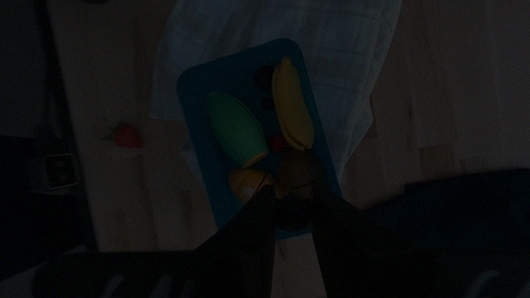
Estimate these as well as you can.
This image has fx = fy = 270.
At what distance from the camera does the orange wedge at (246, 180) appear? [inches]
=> approx. 12 inches
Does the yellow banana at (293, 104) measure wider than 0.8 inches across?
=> yes
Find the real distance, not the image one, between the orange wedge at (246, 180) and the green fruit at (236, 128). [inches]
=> approx. 2 inches
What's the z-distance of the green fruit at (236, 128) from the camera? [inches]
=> approx. 11 inches
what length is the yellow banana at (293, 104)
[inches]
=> approx. 4 inches
